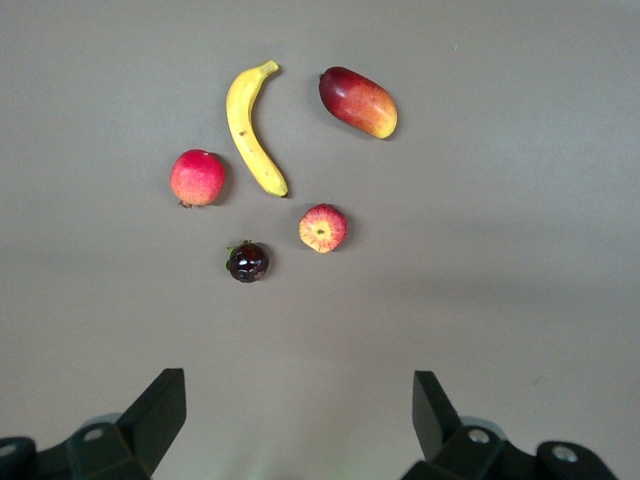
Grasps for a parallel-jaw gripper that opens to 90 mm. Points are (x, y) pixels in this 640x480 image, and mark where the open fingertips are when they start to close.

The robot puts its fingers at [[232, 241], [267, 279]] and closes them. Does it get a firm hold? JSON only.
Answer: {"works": true}

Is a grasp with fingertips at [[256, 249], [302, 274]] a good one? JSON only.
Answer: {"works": false, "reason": "finger_hits_object"}

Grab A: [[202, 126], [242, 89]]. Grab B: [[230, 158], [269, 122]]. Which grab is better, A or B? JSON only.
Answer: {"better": "B", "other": "finger_hits_object"}

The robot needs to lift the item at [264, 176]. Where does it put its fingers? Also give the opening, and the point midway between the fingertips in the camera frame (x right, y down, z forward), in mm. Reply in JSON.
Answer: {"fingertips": [[228, 134], [263, 131]], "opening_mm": 53, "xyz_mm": [-113, -164, 570]}

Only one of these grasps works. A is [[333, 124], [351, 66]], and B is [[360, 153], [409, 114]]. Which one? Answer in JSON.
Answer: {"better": "A", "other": "slips"}

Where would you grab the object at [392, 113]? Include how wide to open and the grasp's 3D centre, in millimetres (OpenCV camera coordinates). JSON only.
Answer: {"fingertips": [[344, 131], [371, 74]], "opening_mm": 85, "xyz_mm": [48, -197, 539]}

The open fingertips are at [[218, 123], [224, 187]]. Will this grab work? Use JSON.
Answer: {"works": false, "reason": "slips"}

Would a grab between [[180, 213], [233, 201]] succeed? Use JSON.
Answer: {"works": false, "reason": "slips"}

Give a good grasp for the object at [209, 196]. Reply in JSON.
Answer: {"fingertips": [[196, 145], [202, 208]]}

